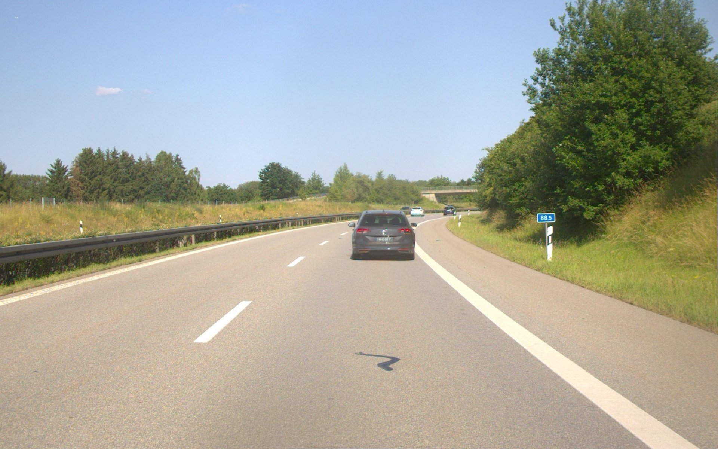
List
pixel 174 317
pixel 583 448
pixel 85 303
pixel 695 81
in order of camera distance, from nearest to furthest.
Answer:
pixel 583 448, pixel 174 317, pixel 85 303, pixel 695 81

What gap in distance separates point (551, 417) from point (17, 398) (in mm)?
4058

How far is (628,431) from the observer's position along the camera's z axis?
8.66 m

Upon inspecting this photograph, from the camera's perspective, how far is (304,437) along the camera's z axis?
8384 mm

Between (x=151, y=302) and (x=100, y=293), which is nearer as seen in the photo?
(x=151, y=302)

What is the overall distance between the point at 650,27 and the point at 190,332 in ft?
113

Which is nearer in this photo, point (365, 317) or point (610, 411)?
point (610, 411)

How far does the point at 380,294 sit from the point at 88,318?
6231mm

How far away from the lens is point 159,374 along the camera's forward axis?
1132 centimetres

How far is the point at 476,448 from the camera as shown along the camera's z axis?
8025 millimetres

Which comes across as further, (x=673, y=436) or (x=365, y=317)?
(x=365, y=317)

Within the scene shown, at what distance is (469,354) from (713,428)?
456 cm

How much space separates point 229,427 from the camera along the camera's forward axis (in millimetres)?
8655

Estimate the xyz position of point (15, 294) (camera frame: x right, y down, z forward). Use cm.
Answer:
(-557, 120, 2092)

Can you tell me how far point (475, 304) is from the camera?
63.2ft

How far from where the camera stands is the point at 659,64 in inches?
1753

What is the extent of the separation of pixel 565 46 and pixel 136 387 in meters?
39.5

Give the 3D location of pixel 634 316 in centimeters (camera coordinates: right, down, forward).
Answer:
(381, 131, 1758)

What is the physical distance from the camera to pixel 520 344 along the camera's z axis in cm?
1395

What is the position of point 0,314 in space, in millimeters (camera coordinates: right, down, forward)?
(-4808, 1259, 17286)

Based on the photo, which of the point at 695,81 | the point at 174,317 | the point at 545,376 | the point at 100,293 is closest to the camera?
the point at 545,376

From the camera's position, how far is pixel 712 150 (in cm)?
4314

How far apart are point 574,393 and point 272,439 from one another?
3.17 m
